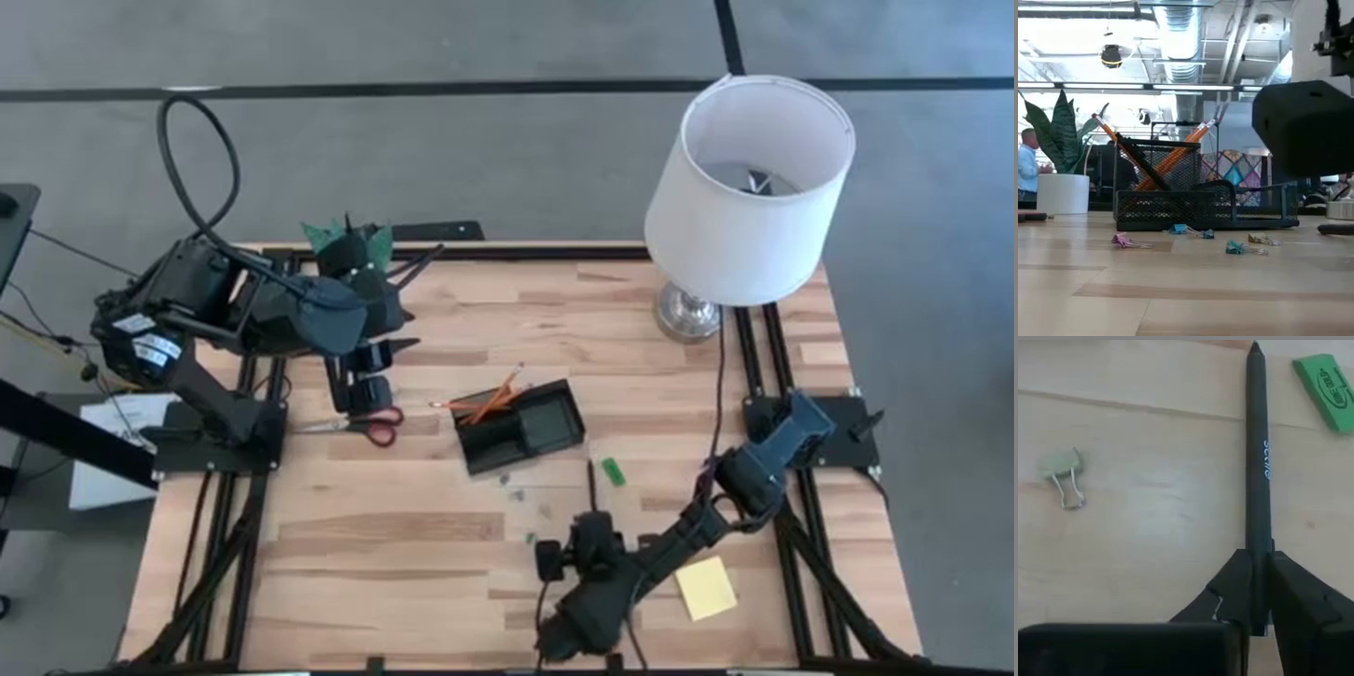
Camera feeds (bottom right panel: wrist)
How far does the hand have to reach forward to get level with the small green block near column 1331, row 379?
Around 7.3 centimeters forward.
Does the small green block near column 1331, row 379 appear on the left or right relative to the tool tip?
Pretty sure it's right.
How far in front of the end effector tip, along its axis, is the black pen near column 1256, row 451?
Still 3.9 centimeters.
